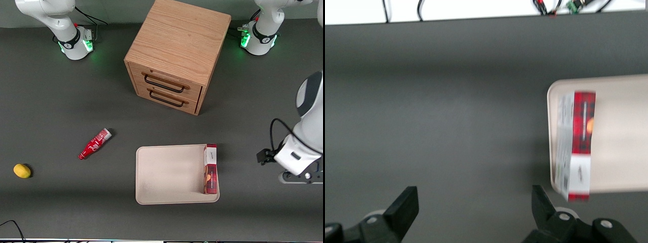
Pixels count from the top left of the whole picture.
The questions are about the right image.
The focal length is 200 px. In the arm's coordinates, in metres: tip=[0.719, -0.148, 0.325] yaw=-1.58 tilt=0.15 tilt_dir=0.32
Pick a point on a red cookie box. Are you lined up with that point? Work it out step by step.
Red cookie box: at (577, 141)
Where the gripper would land: (488, 142)
Offset right in the image ≈ 0.173 m
Offset up in the image ≈ 0.011 m
Image right, in the arm's axes = (cos(yaw), sin(yaw)) = (cos(-1.58), sin(-1.58)) = (-0.009, -1.000)
Image up, in the arm's axes = (-sin(yaw), cos(yaw)) = (1.000, -0.009)
Move = offset right * image right + offset up * image up = 0.173 * (-0.009, -1.000) + 0.011 * (1.000, -0.009) = (0.009, -0.173) m
New position = tip + move = (0.719, -0.148) + (0.009, -0.173) = (0.728, -0.321) m
Distance to move = sqrt(0.009^2 + (-0.173)^2) = 0.173 m
Lined up (within 0.02 m)? 0.173 >= 0.02, so no
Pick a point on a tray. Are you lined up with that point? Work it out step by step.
Tray: at (622, 137)
Where the gripper would land: (488, 142)
Offset right in the image ≈ 0.318 m
Offset up in the image ≈ 0.010 m
Image right, in the arm's axes = (cos(yaw), sin(yaw)) = (cos(-1.58), sin(-1.58)) = (-0.009, -1.000)
Image up, in the arm's axes = (-sin(yaw), cos(yaw)) = (1.000, -0.009)
Move = offset right * image right + offset up * image up = 0.318 * (-0.009, -1.000) + 0.010 * (1.000, -0.009) = (0.007, -0.318) m
New position = tip + move = (0.719, -0.148) + (0.007, -0.318) = (0.726, -0.466) m
Distance to move = sqrt(0.007^2 + (-0.318)^2) = 0.318 m
Lined up (within 0.02 m)? 0.318 >= 0.02, so no
